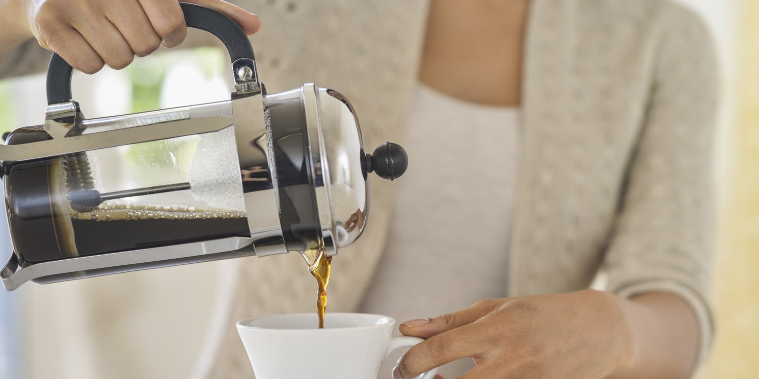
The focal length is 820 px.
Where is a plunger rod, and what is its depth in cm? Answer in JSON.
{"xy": [138, 192], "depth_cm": 51.2}
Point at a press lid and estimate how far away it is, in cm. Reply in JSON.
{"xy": [344, 167], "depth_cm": 51.5}
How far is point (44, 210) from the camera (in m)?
0.511
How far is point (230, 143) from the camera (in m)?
0.508
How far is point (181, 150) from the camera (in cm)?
51.1
